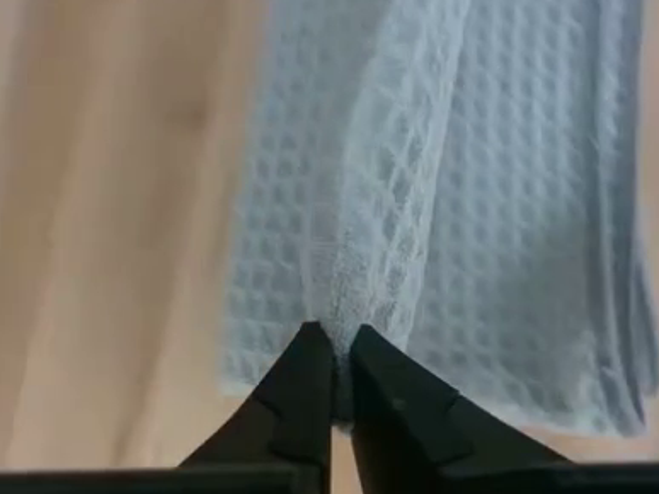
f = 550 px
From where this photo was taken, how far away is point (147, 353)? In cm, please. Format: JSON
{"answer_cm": 17.2}
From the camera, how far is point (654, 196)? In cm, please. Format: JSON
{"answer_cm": 17.1}
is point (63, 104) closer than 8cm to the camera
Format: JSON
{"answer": false}
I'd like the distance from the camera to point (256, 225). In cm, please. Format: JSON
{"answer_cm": 17.1}
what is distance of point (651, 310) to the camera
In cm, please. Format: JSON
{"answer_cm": 16.5}
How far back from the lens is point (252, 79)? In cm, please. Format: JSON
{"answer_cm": 18.4}
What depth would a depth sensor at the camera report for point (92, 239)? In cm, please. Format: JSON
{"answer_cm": 17.9}
